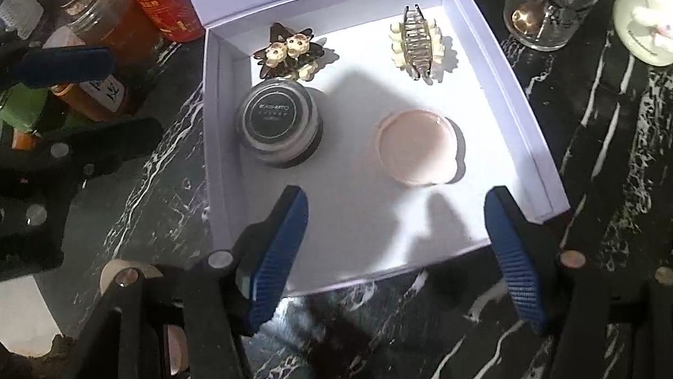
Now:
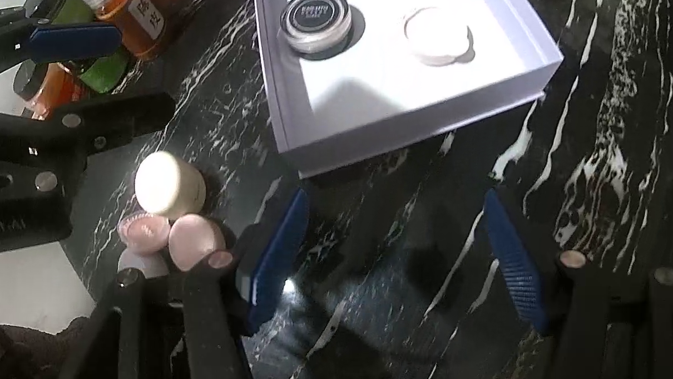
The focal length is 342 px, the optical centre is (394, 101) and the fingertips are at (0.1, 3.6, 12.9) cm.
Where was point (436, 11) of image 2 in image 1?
[421, 118]
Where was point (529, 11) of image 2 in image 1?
[532, 121]
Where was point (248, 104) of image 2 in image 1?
[207, 208]
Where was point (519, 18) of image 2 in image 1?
[520, 127]
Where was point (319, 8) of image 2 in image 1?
[279, 108]
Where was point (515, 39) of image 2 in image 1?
[515, 152]
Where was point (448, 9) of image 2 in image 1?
[436, 113]
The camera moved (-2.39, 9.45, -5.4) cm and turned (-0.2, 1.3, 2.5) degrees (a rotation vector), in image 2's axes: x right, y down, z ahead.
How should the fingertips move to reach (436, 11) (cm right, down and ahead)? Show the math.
In image 1: (421, 118)
Lens distortion: small
Without the rotation = (421, 118) rotated by (0.2, -1.3, -2.5) degrees = (414, 116)
Shift in y = 116 - 11 = 105 px
Pixels from centre = 116 - 101 = 15 px
Depth = (focal length * move down - pixels from centre * move ahead) / shift = (342 * 9.45 - 15 * (-5.4)) / 105 = (3231.9 - (-81)) / 105 = 3312.9 / 105 = 31.6 cm
Right of the camera ~ 3.9 cm
Down from the camera ~ -8.5 cm
From the fingertips = (right, down, depth) - fingertips = (3.9, -8.5, 31.6) - (0.1, 3.6, 12.9) = (3.8, -12.1, 18.7) cm
Between the fingers? no
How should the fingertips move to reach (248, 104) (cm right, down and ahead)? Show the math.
In image 1: (207, 208)
Lens distortion: too large to triangulate
Estimated depth ~ 30.3 cm
Right of the camera ~ -13.8 cm
Down from the camera ~ 0.3 cm
From the fingertips = (right, down, depth) - fingertips = (-13.8, 0.3, 30.3) - (0.1, 3.6, 12.9) = (-13.9, -3.3, 17.4) cm
Between the fingers? no
